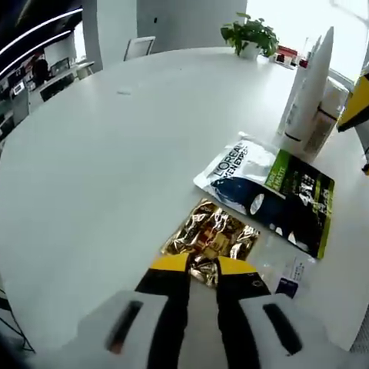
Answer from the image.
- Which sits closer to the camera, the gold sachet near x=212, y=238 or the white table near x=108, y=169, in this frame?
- The gold sachet.
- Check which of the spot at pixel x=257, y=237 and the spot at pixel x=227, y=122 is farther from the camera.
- The spot at pixel x=227, y=122.
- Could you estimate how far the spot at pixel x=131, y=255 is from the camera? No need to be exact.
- Approximately 12cm.
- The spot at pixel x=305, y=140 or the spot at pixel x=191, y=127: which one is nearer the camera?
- The spot at pixel x=305, y=140.
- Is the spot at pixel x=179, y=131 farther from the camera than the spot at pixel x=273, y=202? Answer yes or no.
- Yes.
